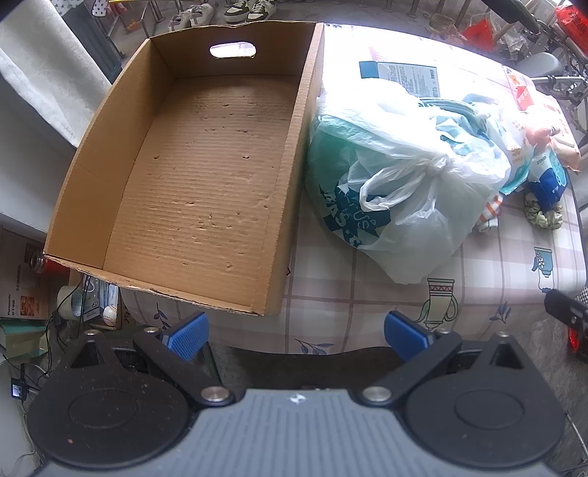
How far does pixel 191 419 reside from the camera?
0.050 meters

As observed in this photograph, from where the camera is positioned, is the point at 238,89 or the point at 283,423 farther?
the point at 238,89

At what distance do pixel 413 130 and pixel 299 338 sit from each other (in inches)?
10.51

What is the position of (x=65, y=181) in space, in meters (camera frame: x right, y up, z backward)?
(-0.288, 0.086, -0.242)

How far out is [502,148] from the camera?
0.871ft

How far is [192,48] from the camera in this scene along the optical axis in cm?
33.4

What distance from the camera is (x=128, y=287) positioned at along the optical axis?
0.706 feet

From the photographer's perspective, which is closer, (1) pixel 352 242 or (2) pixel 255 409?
(2) pixel 255 409

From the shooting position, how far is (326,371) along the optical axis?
773mm

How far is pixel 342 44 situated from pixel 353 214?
0.377m

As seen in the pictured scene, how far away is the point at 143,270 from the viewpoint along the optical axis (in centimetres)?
33.1

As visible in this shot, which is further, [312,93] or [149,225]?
[149,225]

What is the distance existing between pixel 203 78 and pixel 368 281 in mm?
434

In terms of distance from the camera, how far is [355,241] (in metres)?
0.283

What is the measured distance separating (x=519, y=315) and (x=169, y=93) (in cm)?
69.4

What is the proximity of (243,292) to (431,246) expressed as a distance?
0.215 meters

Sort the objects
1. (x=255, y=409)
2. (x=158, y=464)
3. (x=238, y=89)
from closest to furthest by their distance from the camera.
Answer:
(x=158, y=464)
(x=255, y=409)
(x=238, y=89)

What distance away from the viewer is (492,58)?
2.610ft

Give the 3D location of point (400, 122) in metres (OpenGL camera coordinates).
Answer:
(0.095, 0.116, -0.217)

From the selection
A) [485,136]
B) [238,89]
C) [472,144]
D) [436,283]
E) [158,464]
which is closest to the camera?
[158,464]

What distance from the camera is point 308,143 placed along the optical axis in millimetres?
282

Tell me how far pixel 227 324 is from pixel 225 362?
0.550 meters

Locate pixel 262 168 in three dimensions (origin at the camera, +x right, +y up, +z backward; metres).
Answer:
(-0.045, 0.108, -0.353)
